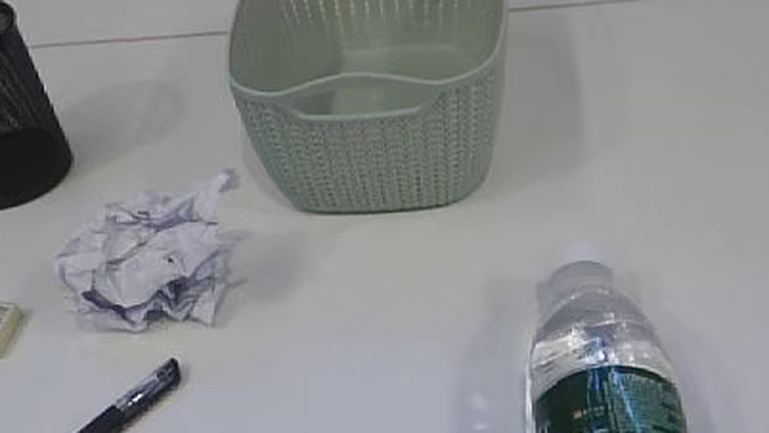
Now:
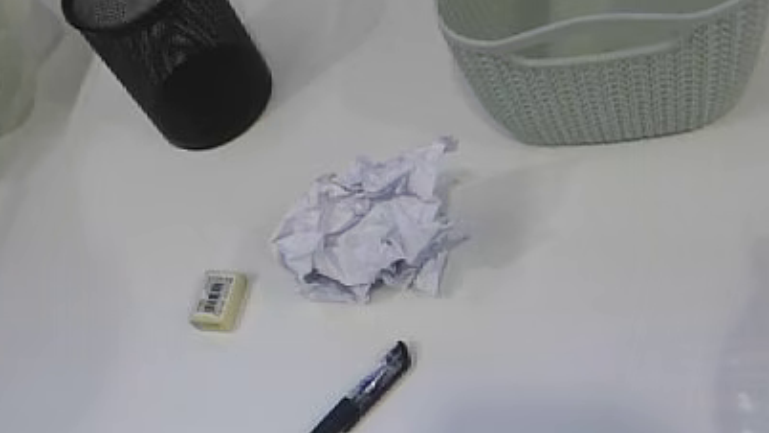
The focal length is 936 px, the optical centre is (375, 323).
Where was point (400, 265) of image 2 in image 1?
[179, 286]
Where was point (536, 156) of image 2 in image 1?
[311, 221]
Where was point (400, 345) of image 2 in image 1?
[172, 362]
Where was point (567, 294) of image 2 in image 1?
[331, 323]
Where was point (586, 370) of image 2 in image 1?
[344, 382]
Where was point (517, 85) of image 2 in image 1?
[294, 140]
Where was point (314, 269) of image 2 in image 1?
[94, 288]
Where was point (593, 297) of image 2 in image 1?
[354, 326]
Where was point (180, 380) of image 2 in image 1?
out of view
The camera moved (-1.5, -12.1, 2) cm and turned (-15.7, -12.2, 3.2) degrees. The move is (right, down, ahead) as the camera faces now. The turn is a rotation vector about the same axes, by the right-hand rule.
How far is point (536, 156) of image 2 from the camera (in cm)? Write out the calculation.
Same point in image 1: (311, 221)
Lens distortion: small
Without the rotation = (311, 221) rotated by (15.7, 12.2, -3.2) degrees = (501, -58)
Shift in y = -58 − 156 = -214 px
Pixels from centre = -58 − 323 = -381 px
Depth = (focal length × move down − pixels from centre × move ahead) / shift = (936 × (-12.1) − (-381) × 2) / (-214) = (-11325.6 − (-762)) / (-214) = -10563.6 / (-214) = 49.4 cm
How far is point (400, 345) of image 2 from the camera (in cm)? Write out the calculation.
Same point in image 1: (172, 362)
Lens distortion: small
Without the rotation = (172, 362) rotated by (15.7, 12.2, -3.2) degrees = (368, 109)
Shift in y = 109 − 345 = -236 px
Pixels from centre = 109 − 323 = -214 px
Depth = (focal length × move down − pixels from centre × move ahead) / shift = (936 × (-12.1) − (-214) × 2) / (-236) = (-11325.6 − (-428)) / (-236) = -10897.6 / (-236) = 46.2 cm
